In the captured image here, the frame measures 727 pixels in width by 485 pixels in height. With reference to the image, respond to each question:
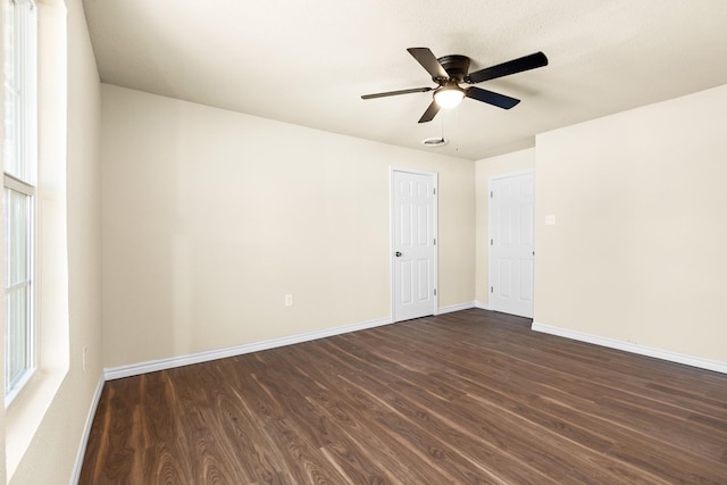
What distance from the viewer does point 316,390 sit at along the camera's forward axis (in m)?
2.72

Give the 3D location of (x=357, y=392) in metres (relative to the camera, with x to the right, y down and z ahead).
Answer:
(-0.05, 1.17, 2.67)

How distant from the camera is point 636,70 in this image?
270 centimetres

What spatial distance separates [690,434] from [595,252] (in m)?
2.10

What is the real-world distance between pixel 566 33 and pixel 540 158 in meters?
2.28

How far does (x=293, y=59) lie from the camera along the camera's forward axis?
2.51 m

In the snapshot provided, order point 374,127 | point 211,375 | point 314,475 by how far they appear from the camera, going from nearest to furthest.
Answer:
point 314,475
point 211,375
point 374,127

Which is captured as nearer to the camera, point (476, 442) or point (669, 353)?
point (476, 442)

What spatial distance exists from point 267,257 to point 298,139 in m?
1.39

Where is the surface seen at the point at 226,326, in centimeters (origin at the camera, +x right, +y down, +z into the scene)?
(-138, 85, 345)

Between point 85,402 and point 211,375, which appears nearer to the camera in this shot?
point 85,402

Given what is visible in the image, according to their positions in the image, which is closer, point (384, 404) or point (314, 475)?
point (314, 475)

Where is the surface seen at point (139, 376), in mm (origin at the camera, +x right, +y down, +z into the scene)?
(-1940, 1159, 2969)

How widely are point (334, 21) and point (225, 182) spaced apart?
197cm

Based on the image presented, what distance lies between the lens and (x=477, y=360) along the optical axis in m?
3.33

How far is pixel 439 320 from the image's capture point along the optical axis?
4.87m

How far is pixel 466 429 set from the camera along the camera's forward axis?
2.15 m

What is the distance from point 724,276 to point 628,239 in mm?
769

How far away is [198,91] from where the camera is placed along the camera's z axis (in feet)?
9.94

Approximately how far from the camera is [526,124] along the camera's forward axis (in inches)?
154

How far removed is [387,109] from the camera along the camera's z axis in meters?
3.43

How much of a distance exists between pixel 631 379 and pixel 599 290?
116 cm

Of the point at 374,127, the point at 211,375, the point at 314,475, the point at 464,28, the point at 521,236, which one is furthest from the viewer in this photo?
the point at 521,236
